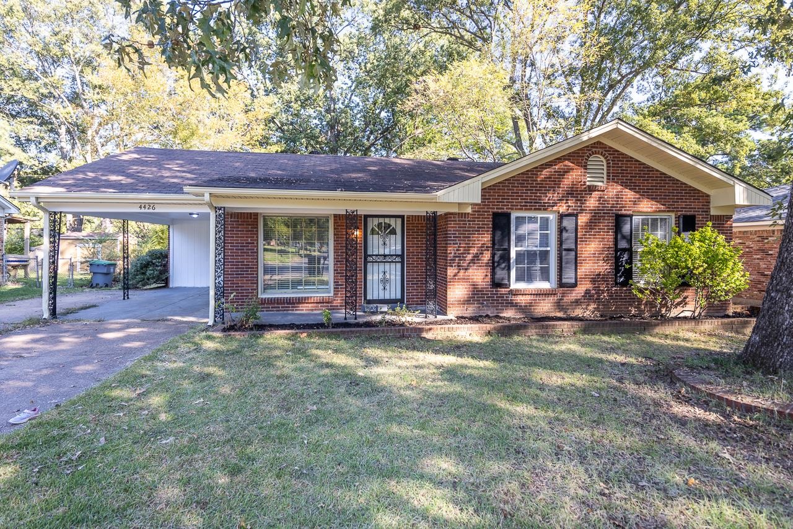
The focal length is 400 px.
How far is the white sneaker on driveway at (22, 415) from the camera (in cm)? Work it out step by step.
Edges: (9, 424), (39, 409)
Actual span ≈ 31.8 cm
Apparent span = √((39 - 9)² + (424 - 409)²) = 34 px
Depth = focal length · actual span / apparent span = 400 · 31.8 / 34 = 374.1 cm
